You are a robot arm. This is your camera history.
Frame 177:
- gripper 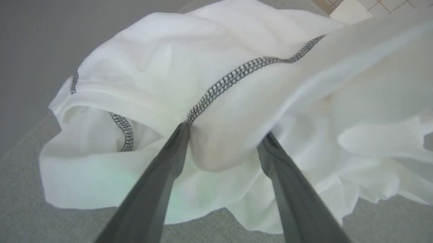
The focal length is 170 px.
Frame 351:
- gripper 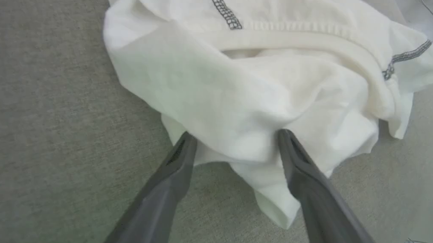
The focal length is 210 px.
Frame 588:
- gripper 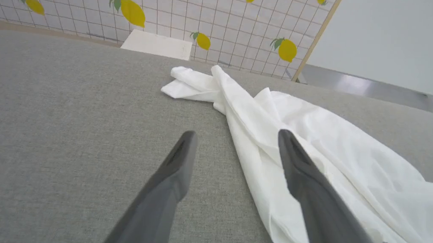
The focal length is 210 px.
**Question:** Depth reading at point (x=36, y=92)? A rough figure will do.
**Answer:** Approximately 22 cm.

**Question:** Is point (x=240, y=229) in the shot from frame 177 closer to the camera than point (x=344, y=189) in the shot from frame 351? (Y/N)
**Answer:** Y.

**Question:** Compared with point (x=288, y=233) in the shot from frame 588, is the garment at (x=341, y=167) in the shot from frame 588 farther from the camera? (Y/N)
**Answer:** Y.

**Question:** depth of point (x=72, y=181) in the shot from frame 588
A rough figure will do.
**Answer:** Approximately 17 cm.

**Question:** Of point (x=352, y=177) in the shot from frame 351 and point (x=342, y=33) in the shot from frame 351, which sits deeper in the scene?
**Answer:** Point (x=352, y=177) in the shot from frame 351.

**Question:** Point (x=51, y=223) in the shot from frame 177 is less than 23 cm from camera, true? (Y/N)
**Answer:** Y.

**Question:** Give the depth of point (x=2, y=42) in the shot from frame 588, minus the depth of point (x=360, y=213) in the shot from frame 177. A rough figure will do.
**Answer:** 13 cm.

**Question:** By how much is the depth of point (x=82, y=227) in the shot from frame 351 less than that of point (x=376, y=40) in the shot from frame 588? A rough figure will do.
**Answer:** 84 cm.

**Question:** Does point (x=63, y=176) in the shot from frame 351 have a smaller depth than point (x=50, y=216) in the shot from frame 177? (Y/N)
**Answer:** Y.

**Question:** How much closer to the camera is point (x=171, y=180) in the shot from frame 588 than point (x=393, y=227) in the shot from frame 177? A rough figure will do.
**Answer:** 7 cm.

